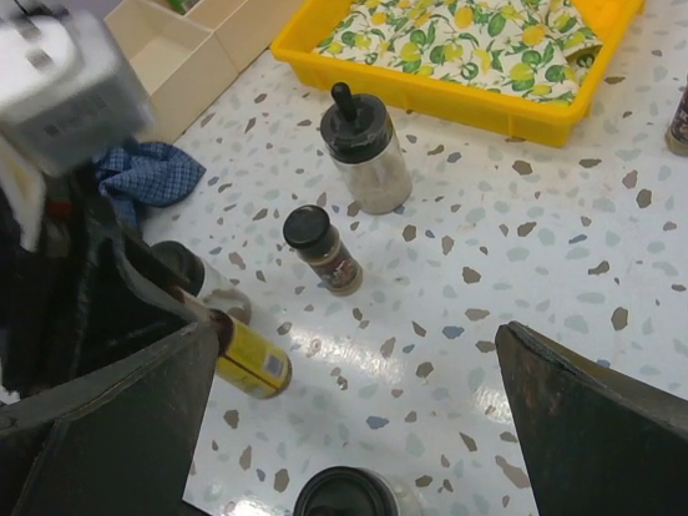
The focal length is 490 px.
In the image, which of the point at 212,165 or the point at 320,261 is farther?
the point at 212,165

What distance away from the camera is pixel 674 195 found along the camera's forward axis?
42.5cm

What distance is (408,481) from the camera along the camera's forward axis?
1.262 feet

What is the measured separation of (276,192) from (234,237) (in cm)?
7.0

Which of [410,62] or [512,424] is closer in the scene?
[512,424]

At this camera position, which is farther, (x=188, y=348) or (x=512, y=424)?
(x=512, y=424)

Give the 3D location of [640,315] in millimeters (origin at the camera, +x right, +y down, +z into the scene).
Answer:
(241, 47, 387)

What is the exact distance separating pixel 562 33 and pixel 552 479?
554 mm

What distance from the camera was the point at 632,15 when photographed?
1.496 feet

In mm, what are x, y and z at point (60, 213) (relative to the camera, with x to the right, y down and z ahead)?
(-106, -16, 185)

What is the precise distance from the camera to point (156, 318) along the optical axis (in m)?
0.25

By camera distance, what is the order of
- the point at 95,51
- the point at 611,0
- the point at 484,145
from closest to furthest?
the point at 95,51 → the point at 484,145 → the point at 611,0

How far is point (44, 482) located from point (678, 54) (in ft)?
2.03

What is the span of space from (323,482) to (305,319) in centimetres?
20.1

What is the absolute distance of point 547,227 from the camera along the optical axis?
0.45 m

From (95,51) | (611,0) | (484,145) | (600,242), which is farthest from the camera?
(611,0)

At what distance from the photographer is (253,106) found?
65.6 centimetres

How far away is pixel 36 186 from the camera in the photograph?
0.17 metres

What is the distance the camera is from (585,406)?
89 mm

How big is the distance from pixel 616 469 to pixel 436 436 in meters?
0.34

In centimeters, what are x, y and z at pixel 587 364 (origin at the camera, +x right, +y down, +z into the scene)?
(5.3, 2.3, 10.3)

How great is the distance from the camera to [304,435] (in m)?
0.43

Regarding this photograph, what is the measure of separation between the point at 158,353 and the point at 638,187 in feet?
1.50
